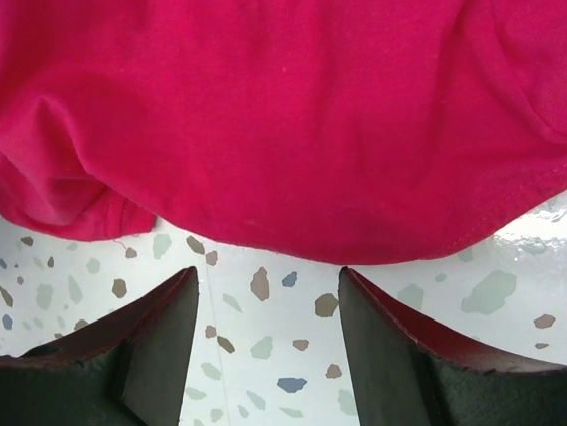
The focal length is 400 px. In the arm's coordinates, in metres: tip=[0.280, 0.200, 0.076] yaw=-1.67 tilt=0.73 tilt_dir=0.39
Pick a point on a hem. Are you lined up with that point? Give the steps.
Hem: at (343, 258)
Where the gripper would land if it went straight down: (307, 244)
Error right in the picture ≈ 0.017 m
Error up in the picture ≈ -0.007 m
Picture right, in the arm's axes = (cos(yaw), sin(yaw)) = (cos(-1.67), sin(-1.67)) = (-0.099, -0.995)
Picture up, in the arm's axes = (-sin(yaw), cos(yaw)) = (0.995, -0.099)
Move = error right × picture right + error up × picture up = 0.017 × (-0.099, -0.995) + (-0.007) × (0.995, -0.099) = (-0.009, -0.016) m
New position = tip + move = (0.280, 0.200) + (-0.009, -0.016) = (0.271, 0.184) m
Distance to move = √((-0.009)² + (-0.016)²) = 0.018 m
Lined up (within 0.02 m)? 0.018 < 0.02, so yes
